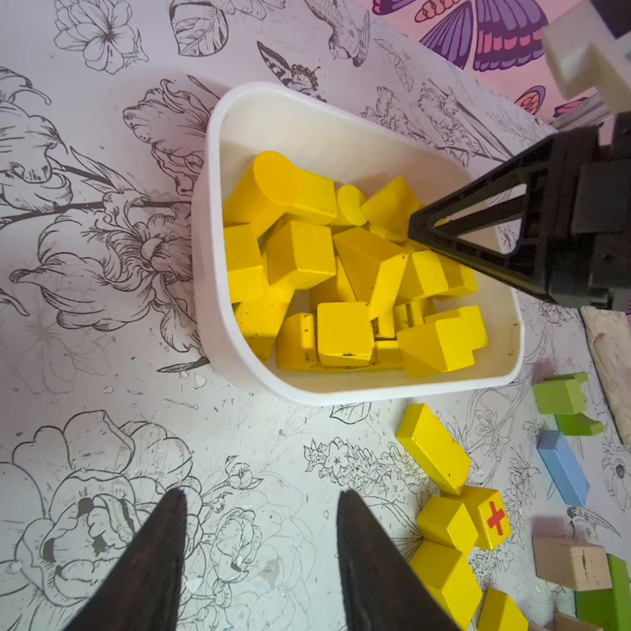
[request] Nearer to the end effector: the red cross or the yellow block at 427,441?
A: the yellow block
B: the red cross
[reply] A
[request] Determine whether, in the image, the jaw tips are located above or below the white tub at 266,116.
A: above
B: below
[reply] B
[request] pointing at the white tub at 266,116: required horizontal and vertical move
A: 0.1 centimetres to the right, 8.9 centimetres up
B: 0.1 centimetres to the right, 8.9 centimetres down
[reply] A
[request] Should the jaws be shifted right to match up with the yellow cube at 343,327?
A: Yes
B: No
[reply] A
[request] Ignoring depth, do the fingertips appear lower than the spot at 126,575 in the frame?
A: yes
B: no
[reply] B
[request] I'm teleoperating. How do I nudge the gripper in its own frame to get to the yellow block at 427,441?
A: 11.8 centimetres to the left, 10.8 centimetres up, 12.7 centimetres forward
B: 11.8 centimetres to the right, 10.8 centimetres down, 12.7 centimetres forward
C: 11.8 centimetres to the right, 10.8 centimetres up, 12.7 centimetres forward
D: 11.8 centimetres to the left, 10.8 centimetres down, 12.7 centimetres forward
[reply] B
